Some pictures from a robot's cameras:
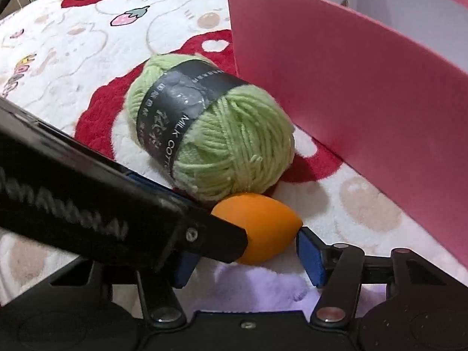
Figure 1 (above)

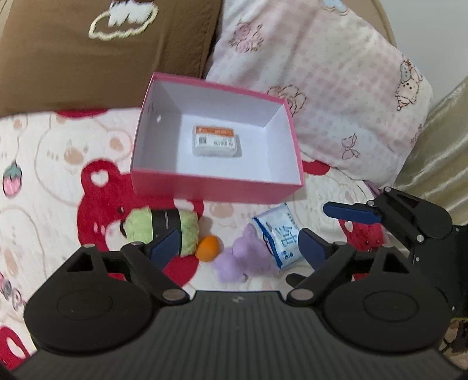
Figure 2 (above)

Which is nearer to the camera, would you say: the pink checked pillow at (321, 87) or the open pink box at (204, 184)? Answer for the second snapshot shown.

The open pink box is the nearer one.

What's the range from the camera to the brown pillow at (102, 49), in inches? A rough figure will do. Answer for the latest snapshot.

The camera is 12 in from the brown pillow at (102, 49).

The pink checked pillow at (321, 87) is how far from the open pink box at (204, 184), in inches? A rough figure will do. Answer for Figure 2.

They're about 14 in apart.

